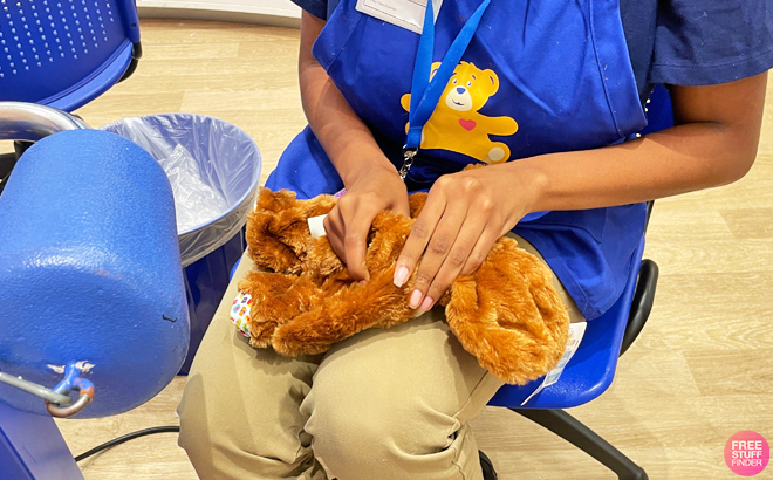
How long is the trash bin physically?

0.398 meters

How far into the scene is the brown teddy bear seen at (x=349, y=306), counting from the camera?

0.915 meters

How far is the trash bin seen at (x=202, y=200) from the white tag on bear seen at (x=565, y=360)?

0.786 meters

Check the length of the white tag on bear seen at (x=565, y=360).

0.104 meters

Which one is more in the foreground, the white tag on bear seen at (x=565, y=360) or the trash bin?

The white tag on bear

